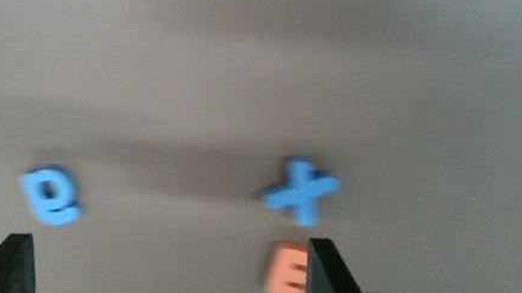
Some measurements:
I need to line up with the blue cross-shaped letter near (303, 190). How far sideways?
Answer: 6 cm to the right
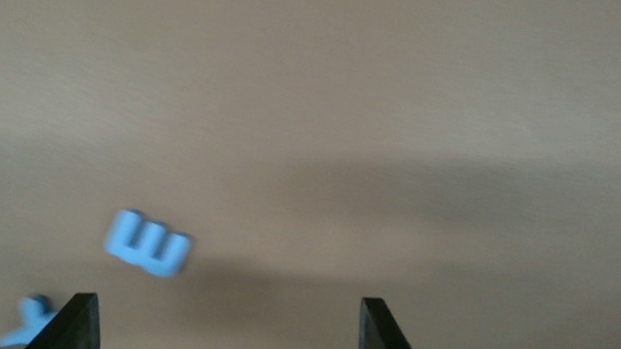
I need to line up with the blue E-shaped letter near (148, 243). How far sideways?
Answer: 5 cm to the left
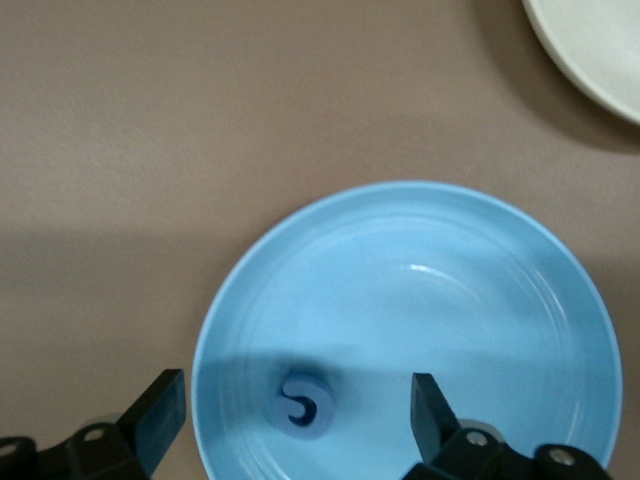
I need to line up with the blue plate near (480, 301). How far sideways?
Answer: 9 cm to the right
